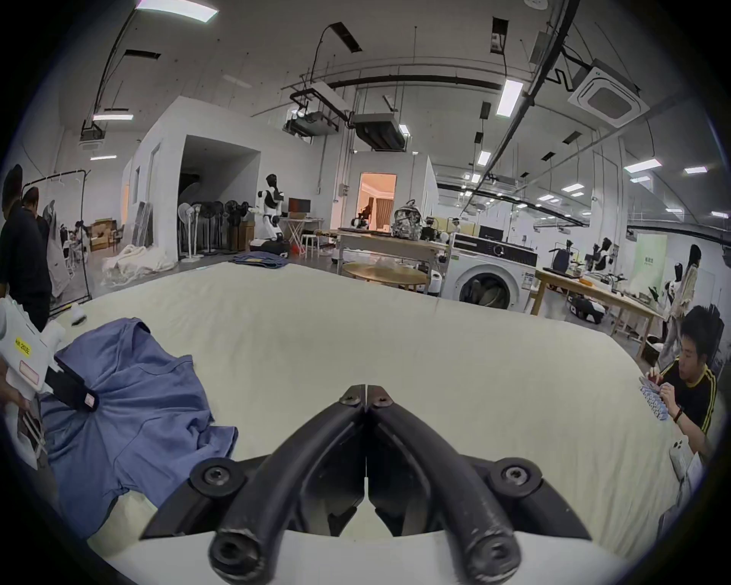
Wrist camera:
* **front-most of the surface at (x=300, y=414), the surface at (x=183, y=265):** surface at (x=300, y=414)
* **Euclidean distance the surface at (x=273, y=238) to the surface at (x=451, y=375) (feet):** 12.6
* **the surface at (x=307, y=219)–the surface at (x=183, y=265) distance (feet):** 9.6
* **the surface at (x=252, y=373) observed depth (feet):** 1.1
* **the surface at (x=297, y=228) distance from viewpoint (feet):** 14.6
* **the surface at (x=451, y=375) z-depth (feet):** 1.3
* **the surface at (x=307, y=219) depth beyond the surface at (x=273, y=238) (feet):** 4.0
